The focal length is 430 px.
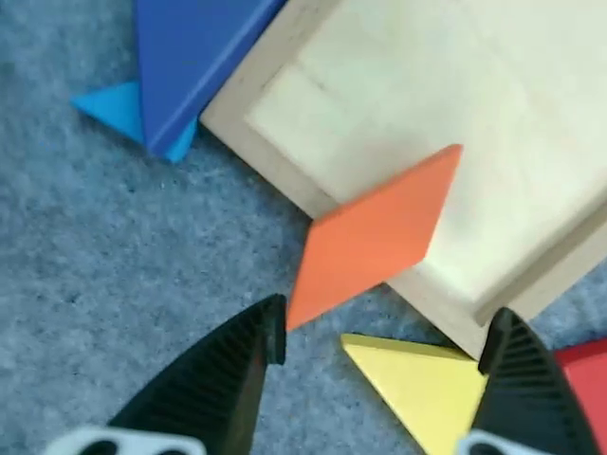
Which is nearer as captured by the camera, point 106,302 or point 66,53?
point 66,53

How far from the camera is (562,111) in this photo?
0.420 feet

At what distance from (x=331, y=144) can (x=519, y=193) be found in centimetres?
6.1

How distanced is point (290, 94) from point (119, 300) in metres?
0.092

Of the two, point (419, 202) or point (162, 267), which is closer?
point (419, 202)

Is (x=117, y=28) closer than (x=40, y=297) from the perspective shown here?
Yes

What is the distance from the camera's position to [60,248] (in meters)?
0.145

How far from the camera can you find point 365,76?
0.125 m

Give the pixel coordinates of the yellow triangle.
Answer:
(417, 380)

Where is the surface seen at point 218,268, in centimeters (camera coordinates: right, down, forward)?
(-3.3, 1.4, 14.7)

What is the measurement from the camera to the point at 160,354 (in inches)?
6.16

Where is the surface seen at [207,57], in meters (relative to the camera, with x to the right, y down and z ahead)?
(-0.028, -0.045, 0.113)

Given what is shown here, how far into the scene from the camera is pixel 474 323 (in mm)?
142

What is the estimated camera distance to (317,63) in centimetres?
12.4

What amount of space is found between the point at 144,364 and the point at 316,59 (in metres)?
0.122

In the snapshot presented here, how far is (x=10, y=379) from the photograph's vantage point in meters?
0.160

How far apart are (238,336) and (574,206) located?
0.111m

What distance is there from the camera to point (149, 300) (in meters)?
0.150
